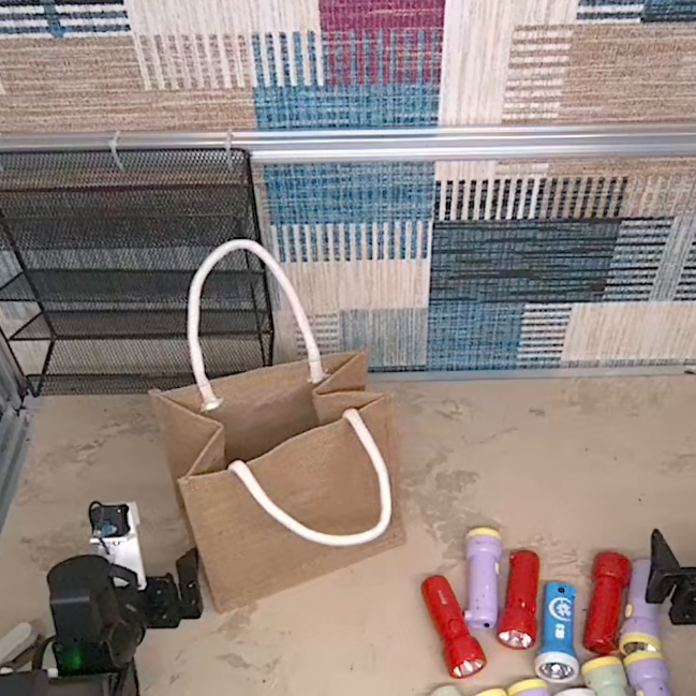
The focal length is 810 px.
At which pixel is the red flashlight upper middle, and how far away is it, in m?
(517, 630), 0.943 m
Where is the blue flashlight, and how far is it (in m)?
(558, 664), 0.912 m
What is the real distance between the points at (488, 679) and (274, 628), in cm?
25.9
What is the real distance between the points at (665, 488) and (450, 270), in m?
0.420
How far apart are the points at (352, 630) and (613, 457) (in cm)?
44.4
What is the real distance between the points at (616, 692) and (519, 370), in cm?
56.3
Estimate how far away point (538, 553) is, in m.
1.025
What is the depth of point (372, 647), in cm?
95.4
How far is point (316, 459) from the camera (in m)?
0.881
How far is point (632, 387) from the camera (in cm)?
122.3
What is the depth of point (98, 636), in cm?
73.5
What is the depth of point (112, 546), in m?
0.820
